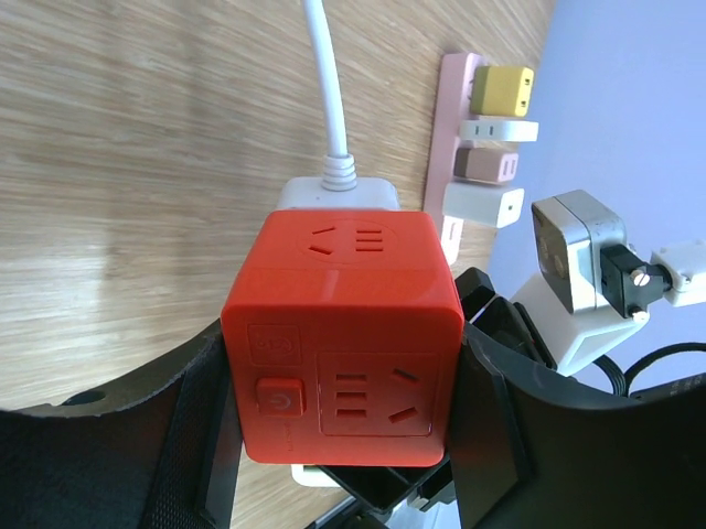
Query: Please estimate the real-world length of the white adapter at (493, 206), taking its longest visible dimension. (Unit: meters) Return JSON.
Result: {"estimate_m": 0.072}
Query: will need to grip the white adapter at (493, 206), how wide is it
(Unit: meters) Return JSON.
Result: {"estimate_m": 0.035}
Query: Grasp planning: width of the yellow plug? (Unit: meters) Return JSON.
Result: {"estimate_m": 0.049}
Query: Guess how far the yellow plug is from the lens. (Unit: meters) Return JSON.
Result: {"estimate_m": 0.372}
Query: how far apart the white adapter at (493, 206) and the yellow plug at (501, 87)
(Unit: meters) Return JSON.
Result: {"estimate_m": 0.102}
